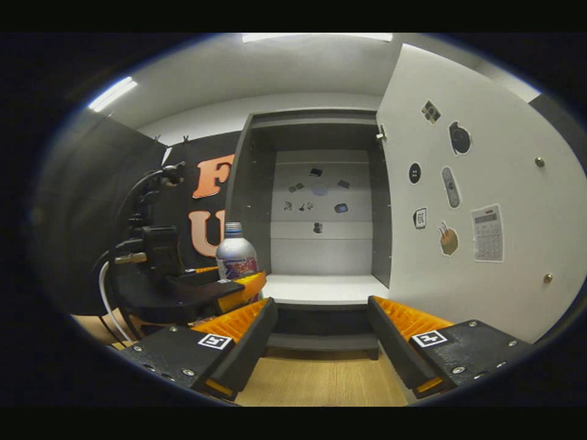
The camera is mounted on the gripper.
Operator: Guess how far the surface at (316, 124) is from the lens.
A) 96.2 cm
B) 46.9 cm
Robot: B) 46.9 cm
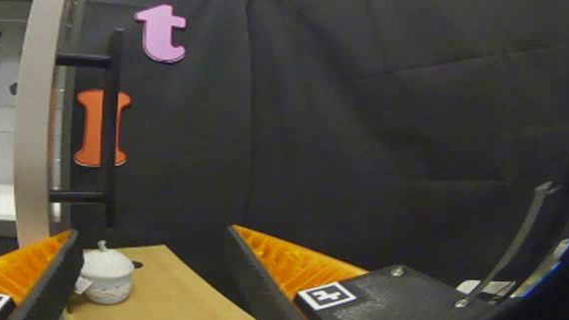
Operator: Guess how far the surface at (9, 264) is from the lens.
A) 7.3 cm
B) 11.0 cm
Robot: A) 7.3 cm
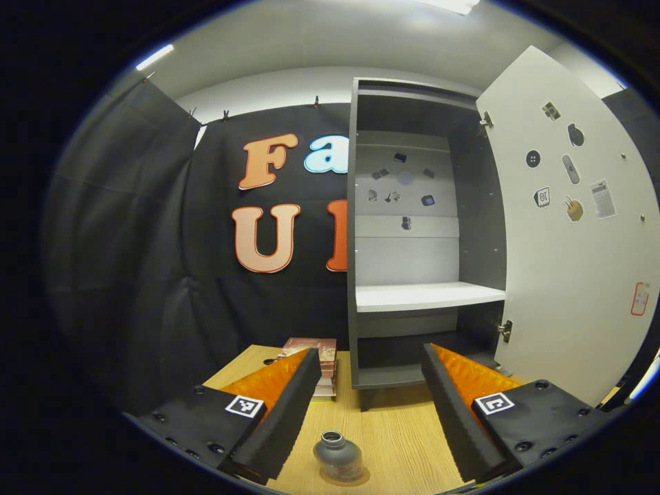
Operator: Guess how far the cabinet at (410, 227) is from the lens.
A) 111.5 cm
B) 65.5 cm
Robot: B) 65.5 cm
